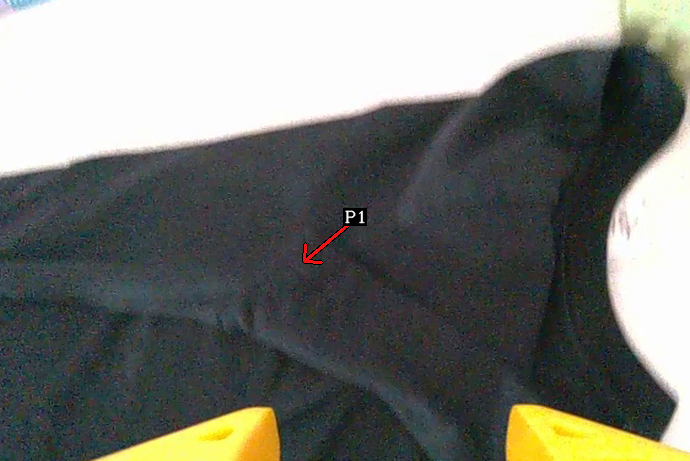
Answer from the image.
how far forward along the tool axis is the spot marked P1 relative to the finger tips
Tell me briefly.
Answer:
Around 19.3 centimetres forward.
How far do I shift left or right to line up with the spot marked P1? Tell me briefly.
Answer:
Probably 5.1 centimetres to the left.
